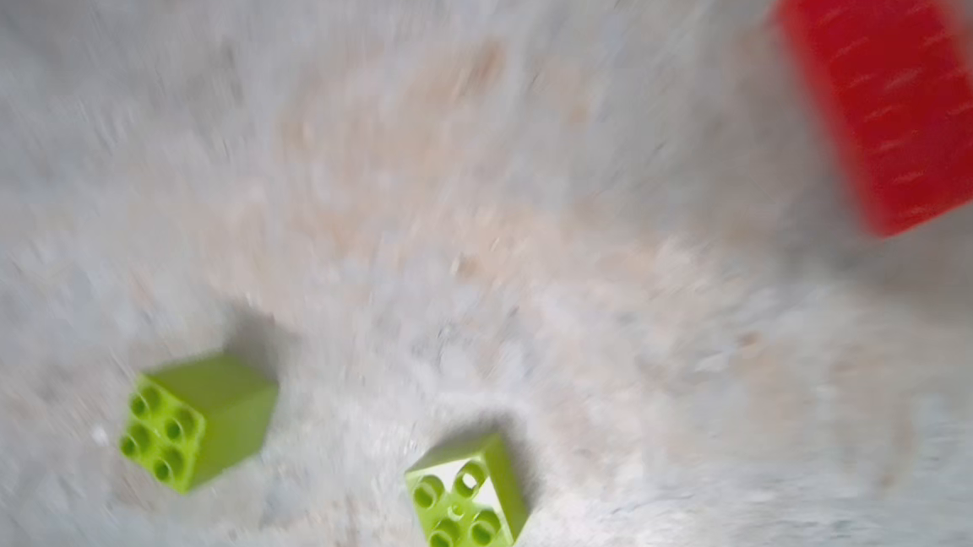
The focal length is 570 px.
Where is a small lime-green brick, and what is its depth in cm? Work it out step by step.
Position in the image: (467, 498)
Opposite edges: (416, 513), (518, 482)
Size in the image = √((518 − 416)² + (513 − 482)²) = 107 px
Physical size ≈ 3.7 cm
Distance = focal length × physical size ÷ size in the image = 570 × 3.7 ÷ 107 = 19.7 cm
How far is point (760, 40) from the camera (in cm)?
16.2
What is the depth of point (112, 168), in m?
0.244
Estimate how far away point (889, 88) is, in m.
0.137
